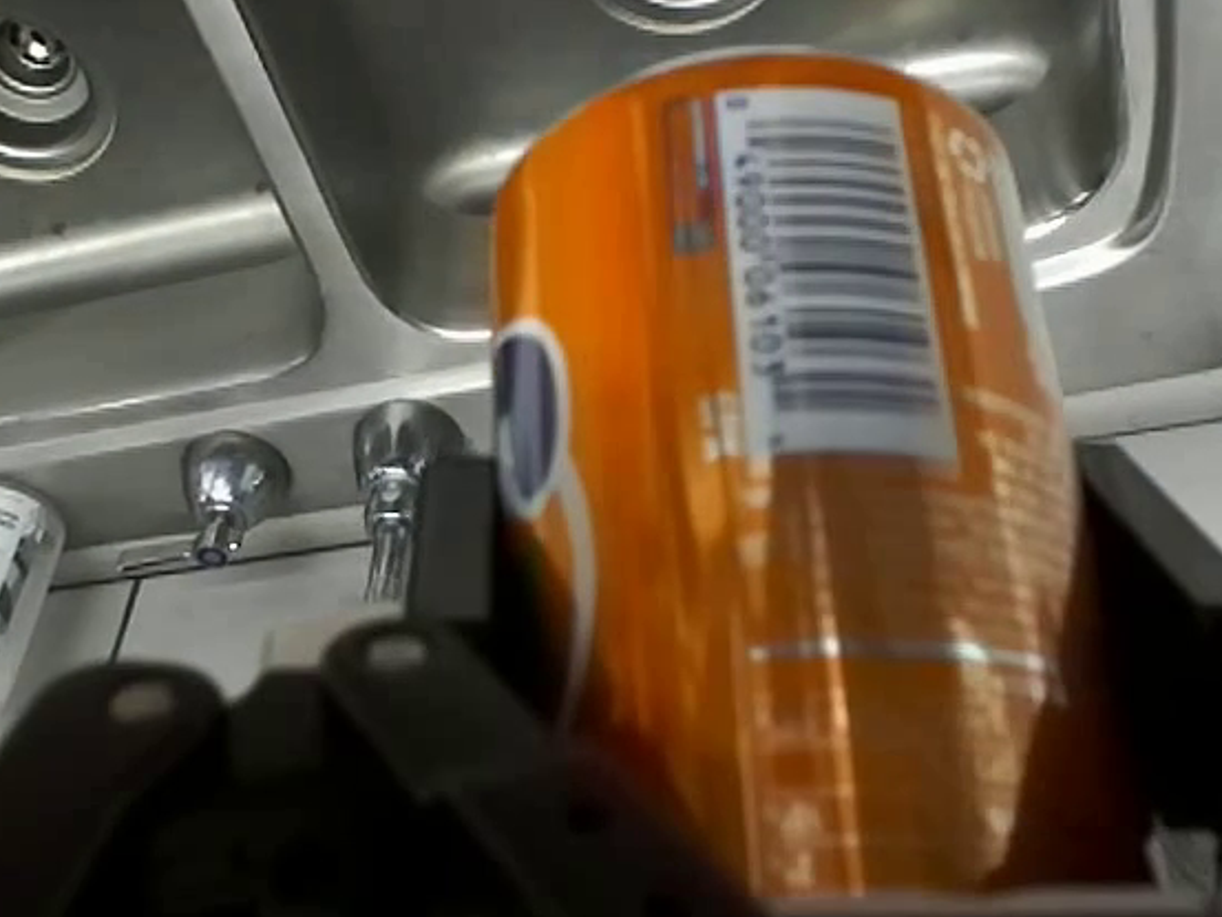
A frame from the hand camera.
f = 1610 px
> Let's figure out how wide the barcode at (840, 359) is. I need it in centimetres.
1.8 centimetres.
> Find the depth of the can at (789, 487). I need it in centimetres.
13.5 centimetres.
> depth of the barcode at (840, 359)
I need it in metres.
0.140 metres.
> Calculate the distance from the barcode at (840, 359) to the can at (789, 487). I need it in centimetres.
1.3 centimetres.
